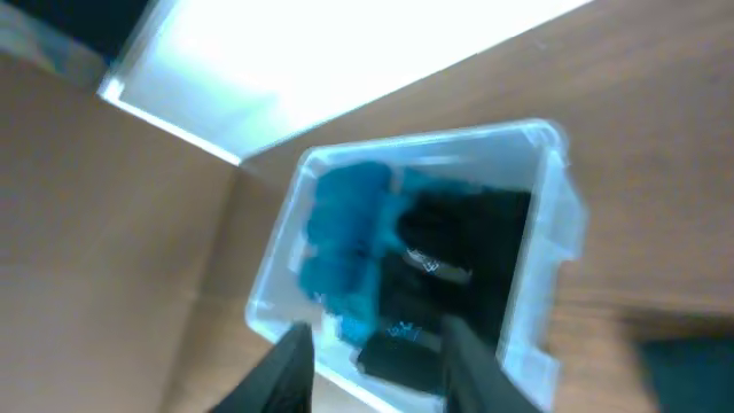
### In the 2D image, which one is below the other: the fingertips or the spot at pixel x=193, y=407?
The spot at pixel x=193, y=407.

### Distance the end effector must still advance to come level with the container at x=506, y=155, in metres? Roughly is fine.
0.28 metres.

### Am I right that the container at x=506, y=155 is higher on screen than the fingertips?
Yes.

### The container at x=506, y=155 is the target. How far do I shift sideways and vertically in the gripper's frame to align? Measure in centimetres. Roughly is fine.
Right 14 centimetres / down 4 centimetres.

